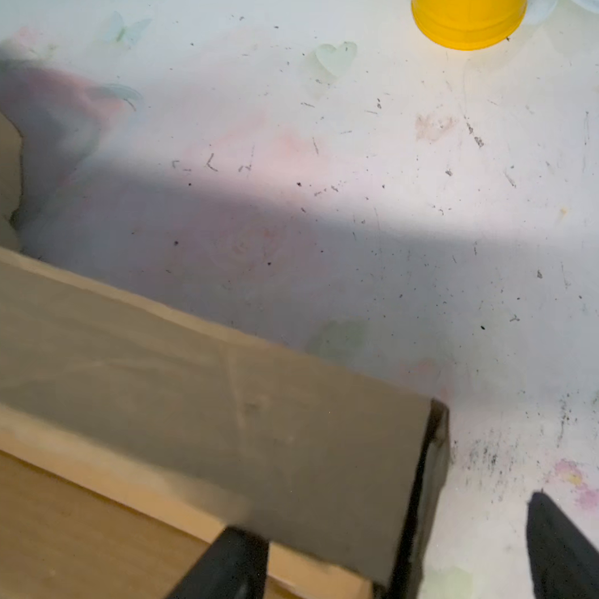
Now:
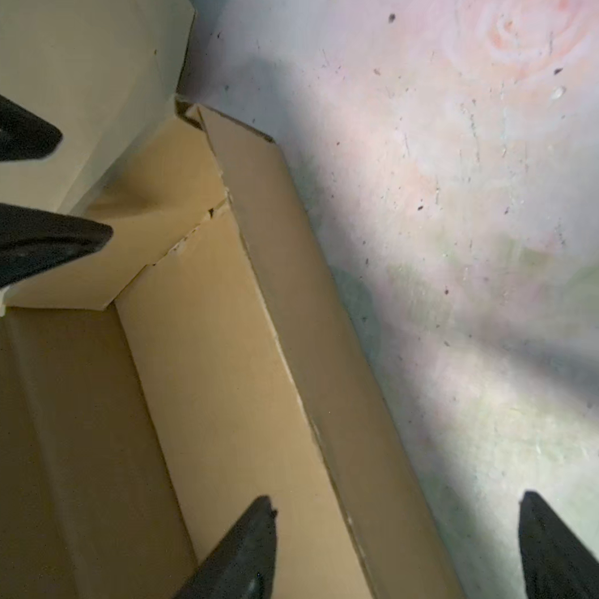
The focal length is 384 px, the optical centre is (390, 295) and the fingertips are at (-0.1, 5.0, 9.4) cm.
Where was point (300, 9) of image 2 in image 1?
[112, 239]
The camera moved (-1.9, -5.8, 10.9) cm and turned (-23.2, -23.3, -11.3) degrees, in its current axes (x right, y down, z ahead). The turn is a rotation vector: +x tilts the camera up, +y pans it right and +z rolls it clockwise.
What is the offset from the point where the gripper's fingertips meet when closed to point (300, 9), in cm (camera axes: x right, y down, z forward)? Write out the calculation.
Match in image 1: (112, 239)
Lens distortion: small, but non-square pixels can throw off triangulation
Estimated depth ~ 17.8 cm
Right of the camera ~ -4.2 cm
Down from the camera ~ -12.5 cm
From the fingertips = (right, down, depth) - fingertips = (-4.2, -12.5, 17.8) - (-0.1, 5.0, 9.4) = (-4.1, -17.5, 8.4) cm
Is that point where the fingertips would close? no
